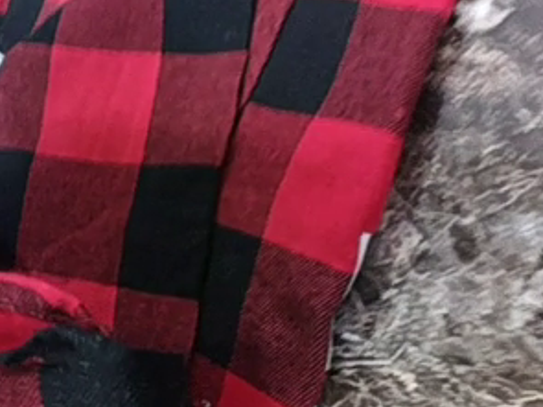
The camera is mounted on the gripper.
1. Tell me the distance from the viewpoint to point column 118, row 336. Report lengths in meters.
0.182 meters
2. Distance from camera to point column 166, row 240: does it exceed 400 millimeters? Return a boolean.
false
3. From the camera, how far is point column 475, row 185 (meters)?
0.157 meters
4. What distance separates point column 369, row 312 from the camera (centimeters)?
16.4 centimeters
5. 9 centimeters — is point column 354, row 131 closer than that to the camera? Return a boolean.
false
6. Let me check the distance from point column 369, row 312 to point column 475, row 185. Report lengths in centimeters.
4.3 centimeters
